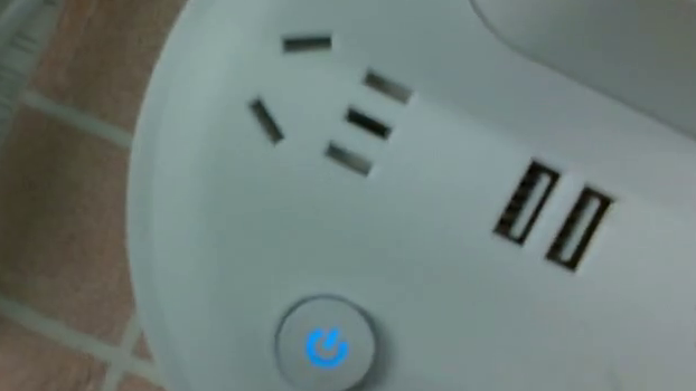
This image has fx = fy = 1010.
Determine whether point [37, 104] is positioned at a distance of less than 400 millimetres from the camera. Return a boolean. True
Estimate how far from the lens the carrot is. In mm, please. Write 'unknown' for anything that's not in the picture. unknown
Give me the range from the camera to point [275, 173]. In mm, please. Looks like 158 millimetres.
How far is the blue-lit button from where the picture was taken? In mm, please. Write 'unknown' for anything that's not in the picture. I'd estimate 155 millimetres.
